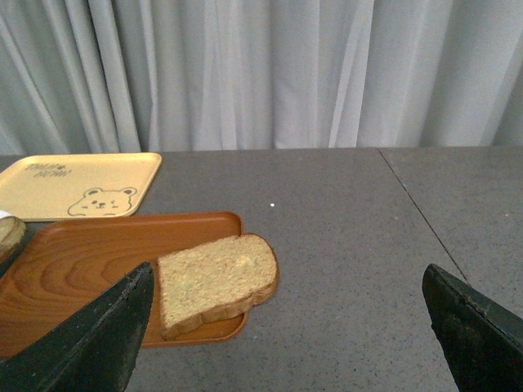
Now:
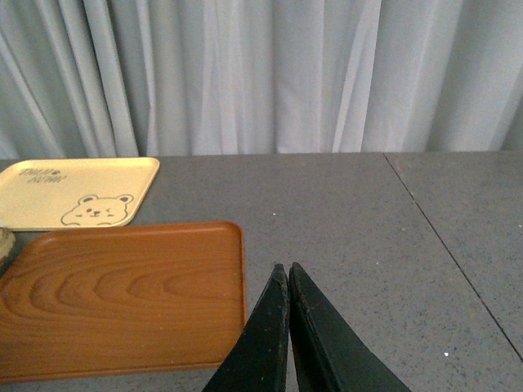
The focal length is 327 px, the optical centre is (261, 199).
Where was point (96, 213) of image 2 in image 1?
[101, 205]
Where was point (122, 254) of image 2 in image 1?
[127, 242]
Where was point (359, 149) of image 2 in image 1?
[354, 145]
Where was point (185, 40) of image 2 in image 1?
[186, 39]
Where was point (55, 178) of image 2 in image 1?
[61, 172]
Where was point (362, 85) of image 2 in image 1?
[356, 82]
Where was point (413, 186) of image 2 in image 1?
[406, 179]
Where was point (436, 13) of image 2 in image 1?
[427, 13]
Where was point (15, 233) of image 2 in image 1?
[25, 223]
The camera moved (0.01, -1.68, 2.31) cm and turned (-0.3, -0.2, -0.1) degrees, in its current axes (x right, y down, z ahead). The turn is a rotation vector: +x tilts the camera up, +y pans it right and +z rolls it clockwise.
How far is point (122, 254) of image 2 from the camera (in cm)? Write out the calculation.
Same point in image 1: (127, 242)
Lens distortion: small
With the camera's turn undone = (127, 242) rotated by (0.3, 0.2, 0.1) degrees = (128, 240)
Parallax in y = 240 - 254 = -14 px
Pixels from centre = 240 - 199 = 41 px
Depth = (focal length * move down - pixels from centre * move ahead) / parallax = (327 * (-1.68) - 41 * 2.31) / (-14) = (-549.36 - 94.71) / (-14) = -644.07 / (-14) = 46.0 cm
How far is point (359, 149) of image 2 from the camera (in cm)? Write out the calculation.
Same point in image 1: (354, 145)
Lens distortion: small
With the camera's turn undone = (354, 145) rotated by (0.3, 0.2, 0.1) degrees = (355, 143)
Parallax in y = 143 - 149 = -6 px, too small to triangulate
Depth by eye ≈ 69.9 cm
